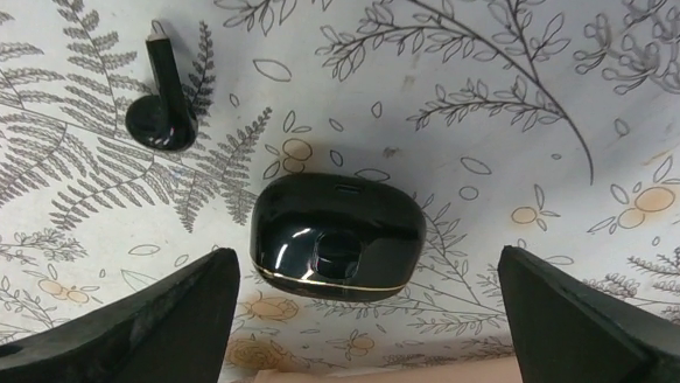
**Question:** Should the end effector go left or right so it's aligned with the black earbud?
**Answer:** left

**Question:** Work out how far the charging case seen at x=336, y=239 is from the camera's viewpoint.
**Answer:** approx. 14.9 cm

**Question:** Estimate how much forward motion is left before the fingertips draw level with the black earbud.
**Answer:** approx. 1.7 cm

